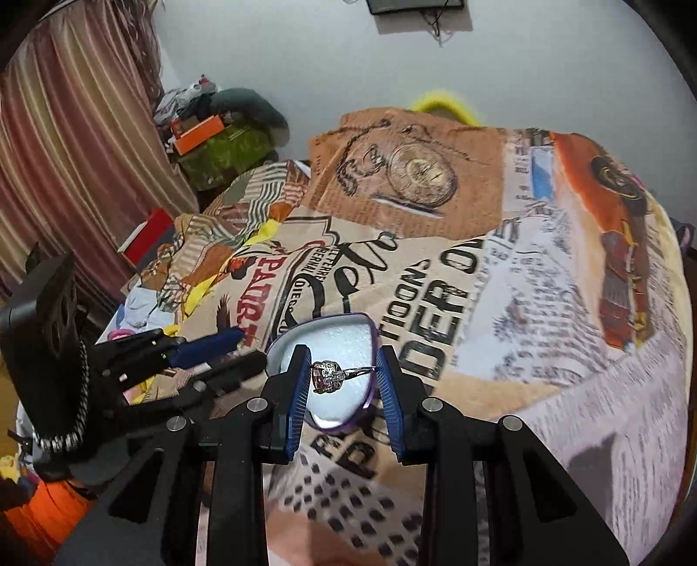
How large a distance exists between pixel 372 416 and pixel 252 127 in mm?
1647

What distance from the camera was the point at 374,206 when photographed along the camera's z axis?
0.429m

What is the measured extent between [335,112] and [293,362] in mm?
1480

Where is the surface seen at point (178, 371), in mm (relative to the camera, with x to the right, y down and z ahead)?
(-208, 108, 293)

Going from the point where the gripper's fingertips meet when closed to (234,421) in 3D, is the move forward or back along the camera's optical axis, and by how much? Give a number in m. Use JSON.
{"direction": "back", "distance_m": 0.060}

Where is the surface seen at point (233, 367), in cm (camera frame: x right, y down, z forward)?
(-6.4, 4.8, 14.9)

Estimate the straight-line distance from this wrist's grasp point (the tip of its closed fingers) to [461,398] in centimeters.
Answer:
11.8

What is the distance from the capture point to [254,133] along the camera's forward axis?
4.489 feet

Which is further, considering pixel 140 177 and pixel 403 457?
pixel 140 177

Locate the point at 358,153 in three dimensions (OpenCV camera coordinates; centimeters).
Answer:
(3.5, -24.5, 44.7)

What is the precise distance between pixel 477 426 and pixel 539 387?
0.131 meters

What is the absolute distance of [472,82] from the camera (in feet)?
2.615

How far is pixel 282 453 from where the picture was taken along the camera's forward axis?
6.4cm

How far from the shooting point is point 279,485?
17.3 cm

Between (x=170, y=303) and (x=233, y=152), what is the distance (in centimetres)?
104.3

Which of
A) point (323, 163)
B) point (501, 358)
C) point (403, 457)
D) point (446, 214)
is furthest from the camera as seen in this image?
point (323, 163)

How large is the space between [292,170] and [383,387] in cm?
91.9

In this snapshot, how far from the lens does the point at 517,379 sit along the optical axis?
164mm

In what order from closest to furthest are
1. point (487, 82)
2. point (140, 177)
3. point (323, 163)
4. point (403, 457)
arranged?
point (403, 457)
point (323, 163)
point (487, 82)
point (140, 177)

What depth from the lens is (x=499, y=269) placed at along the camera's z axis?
0.805 ft

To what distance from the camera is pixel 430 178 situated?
0.432m

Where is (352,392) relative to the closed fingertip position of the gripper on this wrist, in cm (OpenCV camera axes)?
(0.9, 4.4, 6.8)

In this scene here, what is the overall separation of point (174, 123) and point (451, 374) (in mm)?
1731

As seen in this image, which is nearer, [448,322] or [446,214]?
[448,322]

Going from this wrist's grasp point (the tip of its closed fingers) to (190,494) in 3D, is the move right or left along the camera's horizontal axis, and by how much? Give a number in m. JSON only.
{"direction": "left", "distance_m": 0.042}

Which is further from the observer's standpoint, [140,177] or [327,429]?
[140,177]

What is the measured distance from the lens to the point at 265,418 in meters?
0.073
